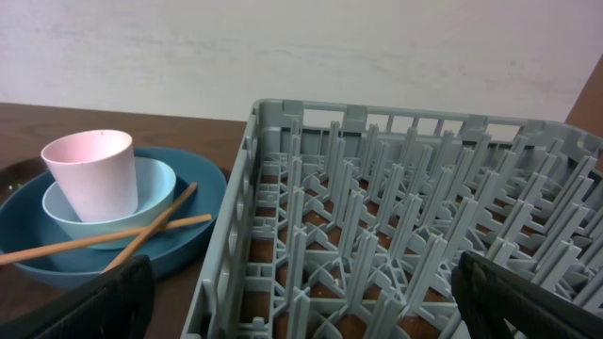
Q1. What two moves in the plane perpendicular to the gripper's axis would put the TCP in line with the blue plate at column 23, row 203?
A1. left by 26.6 cm, then down by 8.1 cm

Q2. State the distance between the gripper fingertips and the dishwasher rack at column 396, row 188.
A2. about 26.3 cm

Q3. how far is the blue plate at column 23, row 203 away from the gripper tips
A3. about 33.0 cm

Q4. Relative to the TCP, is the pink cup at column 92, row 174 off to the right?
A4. no

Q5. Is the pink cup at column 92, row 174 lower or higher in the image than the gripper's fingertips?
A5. higher

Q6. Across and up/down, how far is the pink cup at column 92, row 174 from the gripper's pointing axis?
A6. left by 19.1 cm, then down by 5.0 cm

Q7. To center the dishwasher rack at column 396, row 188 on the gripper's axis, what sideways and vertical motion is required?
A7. right by 10.5 cm, then down by 8.8 cm

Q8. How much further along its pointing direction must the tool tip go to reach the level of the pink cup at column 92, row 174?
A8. about 17.8 cm

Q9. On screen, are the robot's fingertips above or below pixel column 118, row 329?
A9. above

